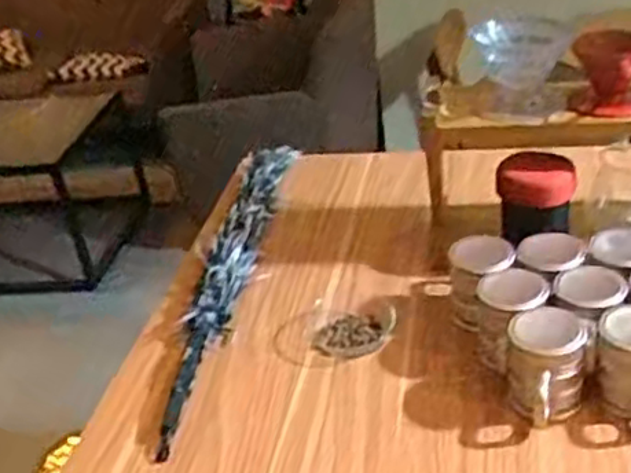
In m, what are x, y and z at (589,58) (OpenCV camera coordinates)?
(0.285, -0.185, 0.842)

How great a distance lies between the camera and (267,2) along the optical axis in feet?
9.19

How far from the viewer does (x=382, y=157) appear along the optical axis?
4.199ft

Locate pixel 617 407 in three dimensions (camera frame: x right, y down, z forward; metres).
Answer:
(0.287, 0.162, 0.766)

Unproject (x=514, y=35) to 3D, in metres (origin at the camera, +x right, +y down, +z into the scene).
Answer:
(0.230, -0.233, 0.939)

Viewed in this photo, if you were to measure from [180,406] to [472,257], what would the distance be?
1.144ft

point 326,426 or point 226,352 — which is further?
point 226,352

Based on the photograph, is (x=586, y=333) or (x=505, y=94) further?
(x=505, y=94)

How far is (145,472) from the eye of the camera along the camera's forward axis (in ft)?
2.63

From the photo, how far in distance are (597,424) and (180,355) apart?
1.492 ft

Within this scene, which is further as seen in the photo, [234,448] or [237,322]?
[237,322]

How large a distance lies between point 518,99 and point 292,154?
442 mm

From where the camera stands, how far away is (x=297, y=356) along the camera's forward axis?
921 mm

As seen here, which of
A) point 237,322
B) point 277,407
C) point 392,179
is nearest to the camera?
point 277,407

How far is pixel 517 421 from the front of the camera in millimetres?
789

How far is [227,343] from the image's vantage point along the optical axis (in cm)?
95.3

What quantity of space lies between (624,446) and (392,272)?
383 mm

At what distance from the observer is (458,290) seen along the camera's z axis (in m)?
0.88

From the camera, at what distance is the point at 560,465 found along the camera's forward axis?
0.74 meters

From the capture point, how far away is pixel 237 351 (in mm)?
943

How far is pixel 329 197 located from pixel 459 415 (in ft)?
1.74

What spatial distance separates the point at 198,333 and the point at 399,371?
0.24 meters

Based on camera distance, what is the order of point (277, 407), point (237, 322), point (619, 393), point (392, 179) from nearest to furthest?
1. point (619, 393)
2. point (277, 407)
3. point (237, 322)
4. point (392, 179)
